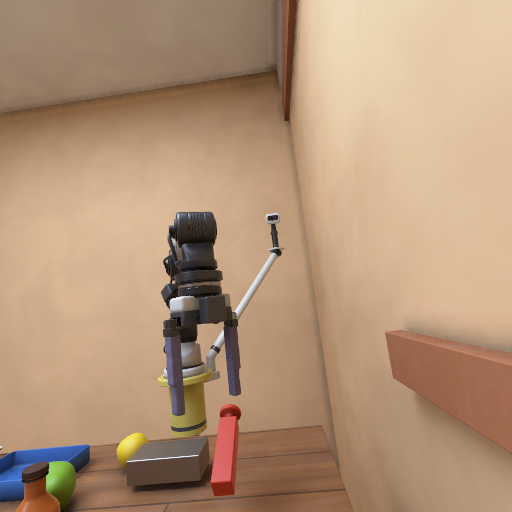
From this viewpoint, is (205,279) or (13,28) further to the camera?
(13,28)

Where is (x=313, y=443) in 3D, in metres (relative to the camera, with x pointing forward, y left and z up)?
(0.614, -0.119, -0.386)

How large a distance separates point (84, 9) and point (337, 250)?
1.707m

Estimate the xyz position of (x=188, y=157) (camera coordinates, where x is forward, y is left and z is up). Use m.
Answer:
(1.930, 0.438, 0.639)

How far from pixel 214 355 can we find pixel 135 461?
0.570m

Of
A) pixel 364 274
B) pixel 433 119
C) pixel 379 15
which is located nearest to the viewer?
pixel 433 119

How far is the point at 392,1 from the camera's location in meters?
0.434

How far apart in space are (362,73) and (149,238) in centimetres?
156.8

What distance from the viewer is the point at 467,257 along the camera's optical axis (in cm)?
33.7

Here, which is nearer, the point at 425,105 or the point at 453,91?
the point at 453,91

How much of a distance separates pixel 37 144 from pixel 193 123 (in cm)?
108.3

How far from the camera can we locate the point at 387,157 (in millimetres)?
516

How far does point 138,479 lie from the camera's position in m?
0.512

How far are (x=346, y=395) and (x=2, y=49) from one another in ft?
8.048

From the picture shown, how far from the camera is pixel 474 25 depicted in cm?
28.5

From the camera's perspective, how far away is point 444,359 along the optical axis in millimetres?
346

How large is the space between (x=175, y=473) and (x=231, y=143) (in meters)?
1.791

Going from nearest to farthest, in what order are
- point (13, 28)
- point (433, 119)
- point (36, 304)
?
point (433, 119) < point (13, 28) < point (36, 304)

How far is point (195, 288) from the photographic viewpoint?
409 mm

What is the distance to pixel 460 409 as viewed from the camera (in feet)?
1.067

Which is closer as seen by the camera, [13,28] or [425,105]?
[425,105]

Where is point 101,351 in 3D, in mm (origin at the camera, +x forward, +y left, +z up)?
(1770, 919, -568)

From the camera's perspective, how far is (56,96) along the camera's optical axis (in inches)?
78.69
